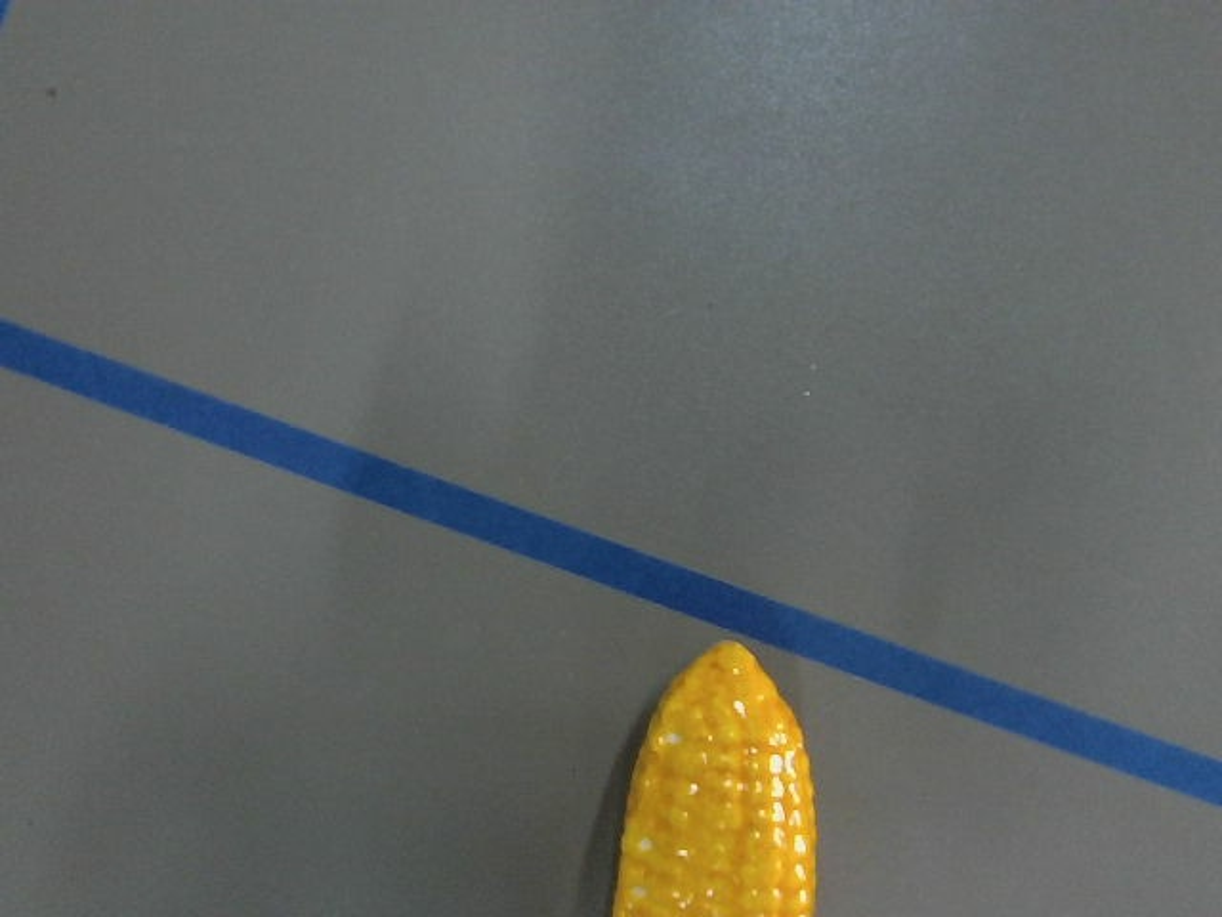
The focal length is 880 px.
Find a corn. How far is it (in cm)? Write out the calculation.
Location: (718, 822)
Edges: (632, 779), (810, 779)
Apparent size = 810 - 632 = 178 px
Actual size ≈ 3.5 cm
Depth = focal length × actual size / apparent size = 880 × 3.5 / 178 = 17.3 cm
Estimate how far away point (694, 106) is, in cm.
19.5
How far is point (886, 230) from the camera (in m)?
0.197
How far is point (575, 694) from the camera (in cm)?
20.0
